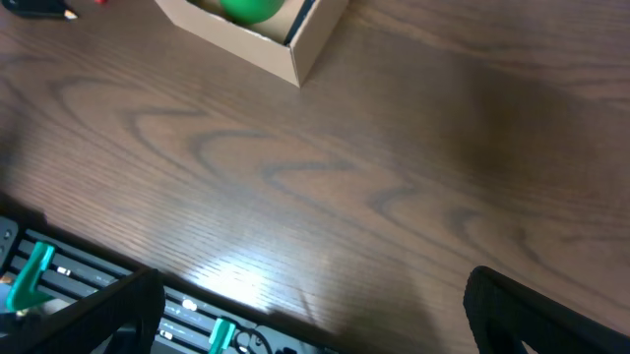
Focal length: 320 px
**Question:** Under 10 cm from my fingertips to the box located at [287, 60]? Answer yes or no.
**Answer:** no

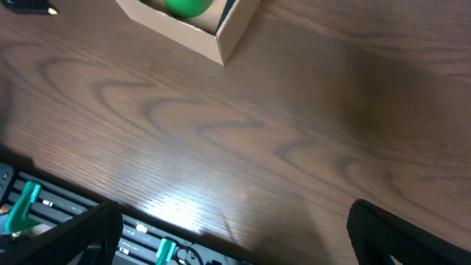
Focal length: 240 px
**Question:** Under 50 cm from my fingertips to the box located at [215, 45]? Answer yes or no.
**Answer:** yes

